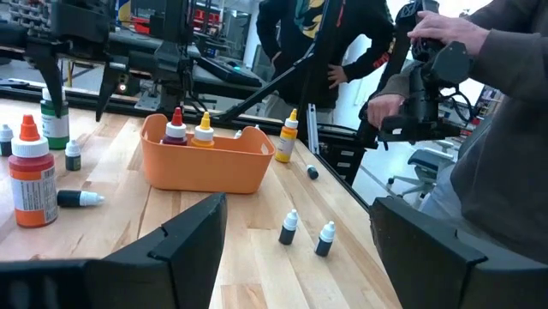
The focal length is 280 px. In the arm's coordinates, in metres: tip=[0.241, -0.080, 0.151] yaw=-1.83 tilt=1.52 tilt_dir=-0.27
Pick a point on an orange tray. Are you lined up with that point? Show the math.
Orange tray: pixel (225, 168)
Spot straight below the gripper: below the image
Offset right in the image ≈ -0.060 m
Offset up in the image ≈ 0.299 m
Image right, in the arm's axes = (cos(yaw), sin(yaw)) = (cos(-1.83), sin(-1.83)) = (-0.256, -0.967)
Image up, in the arm's axes = (-sin(yaw), cos(yaw)) = (0.967, -0.256)
Move = offset right * image right + offset up * image up = -0.060 * (-0.256, -0.967) + 0.299 * (0.967, -0.256) = (0.304, -0.019) m
Goal = tip + move = (0.241, -0.080) + (0.304, -0.019) = (0.545, -0.099) m
Distance to move = sqrt(0.304^2 + (-0.019)^2) = 0.305 m
Lined up (within 0.02 m)? 0.305 >= 0.02, so no
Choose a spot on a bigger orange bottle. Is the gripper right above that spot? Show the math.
Bigger orange bottle: pixel (31, 160)
Spot straight below the gripper: below the image
Offset right in the image ≈ -0.244 m
Offset up in the image ≈ 0.164 m
Image right, in the arm's axes = (cos(yaw), sin(yaw)) = (cos(-1.83), sin(-1.83)) = (-0.256, -0.967)
Image up, in the arm's axes = (-sin(yaw), cos(yaw)) = (0.967, -0.256)
Move = offset right * image right + offset up * image up = -0.244 * (-0.256, -0.967) + 0.164 * (0.967, -0.256) = (0.221, 0.194) m
Goal = tip + move = (0.241, -0.080) + (0.221, 0.194) = (0.462, 0.114) m
Distance to move = sqrt(0.221^2 + 0.194^2) = 0.294 m
Lined up (within 0.02 m)? 0.294 >= 0.02, so no
